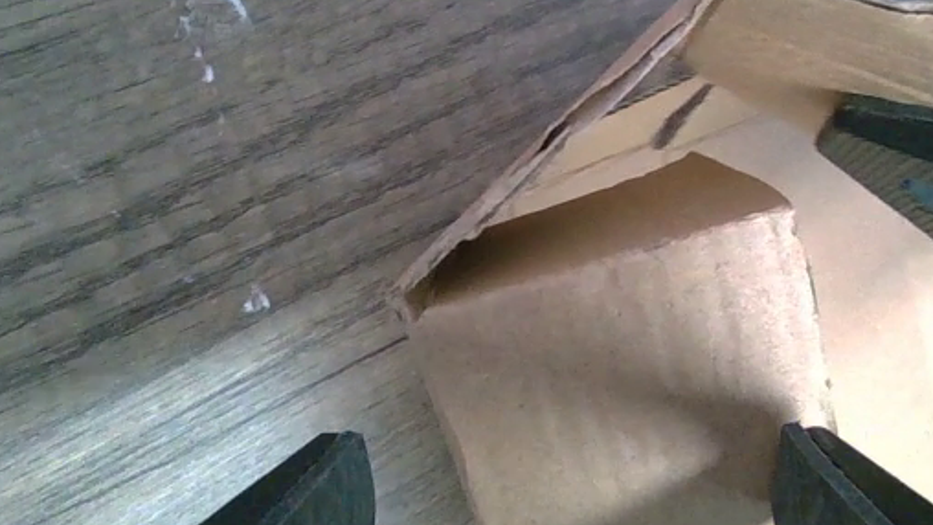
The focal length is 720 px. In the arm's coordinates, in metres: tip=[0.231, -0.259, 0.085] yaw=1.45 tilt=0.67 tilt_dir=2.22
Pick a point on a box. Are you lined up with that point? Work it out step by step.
Box: at (669, 287)
Where the gripper would land if lowered straight down: (573, 472)
Offset right in the picture ~ 0.006 m
Offset up in the picture ~ 0.025 m
Picture right, in the arm's axes = (cos(yaw), sin(yaw)) = (cos(1.45), sin(1.45)) = (0.121, 0.993)
Picture up, in the arm's axes = (-sin(yaw), cos(yaw)) = (-0.993, 0.121)
Move = offset right * picture right + offset up * picture up = 0.006 * (0.121, 0.993) + 0.025 * (-0.993, 0.121) = (-0.024, 0.009) m
Goal = tip + move = (0.231, -0.259) + (-0.024, 0.009) = (0.207, -0.250) m
Length of the move = sqrt((-0.024)**2 + 0.009**2) = 0.026 m
Lined up (within 0.02 m)? 0.026 >= 0.02, so no
